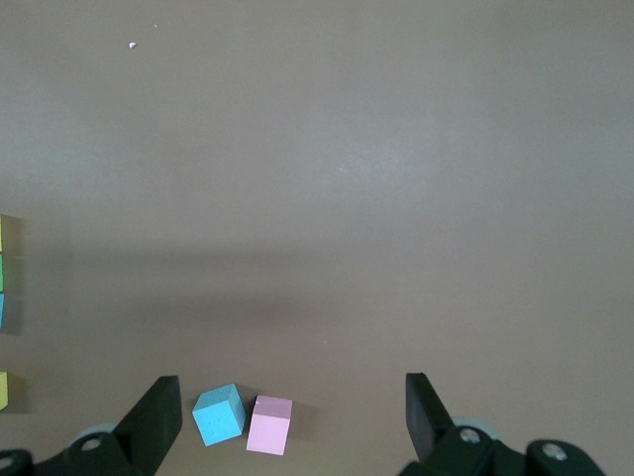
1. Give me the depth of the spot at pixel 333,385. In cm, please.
From where the picture was taken, the spot at pixel 333,385 is about 64.4 cm away.
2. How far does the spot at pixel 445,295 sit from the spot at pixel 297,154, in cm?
The straight-line distance between the spot at pixel 297,154 and the spot at pixel 445,295 is 33.1 cm.
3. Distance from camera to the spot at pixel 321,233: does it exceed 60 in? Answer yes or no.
no
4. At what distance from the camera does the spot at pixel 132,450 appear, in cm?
Measured from the camera, the spot at pixel 132,450 is 11.2 cm away.
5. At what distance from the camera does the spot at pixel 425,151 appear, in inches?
In this image, the depth of the spot at pixel 425,151 is roughly 23.7 in.
